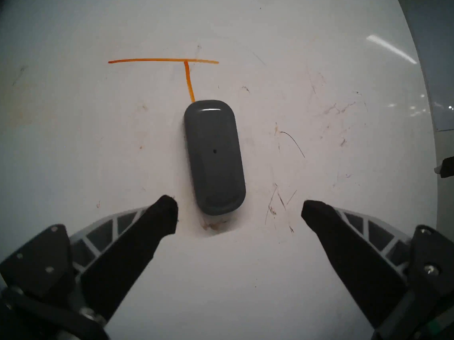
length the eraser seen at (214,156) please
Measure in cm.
12.6
